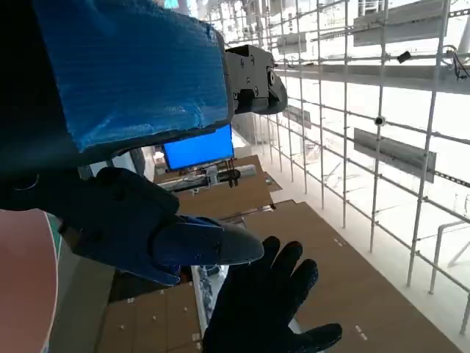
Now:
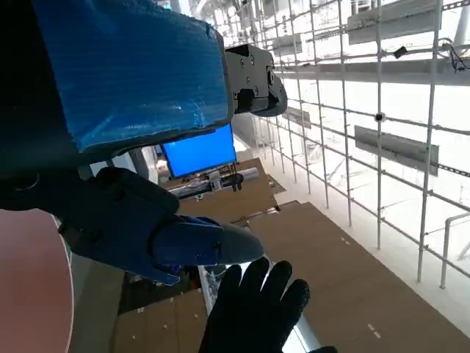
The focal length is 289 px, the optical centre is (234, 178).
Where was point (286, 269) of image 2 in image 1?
moved
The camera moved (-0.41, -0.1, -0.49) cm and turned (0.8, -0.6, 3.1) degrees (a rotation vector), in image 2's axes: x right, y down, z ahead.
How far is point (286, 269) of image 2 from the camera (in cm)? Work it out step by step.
Match in image 1: it moved, so can't triangulate
Depth ≈ 29.7 cm
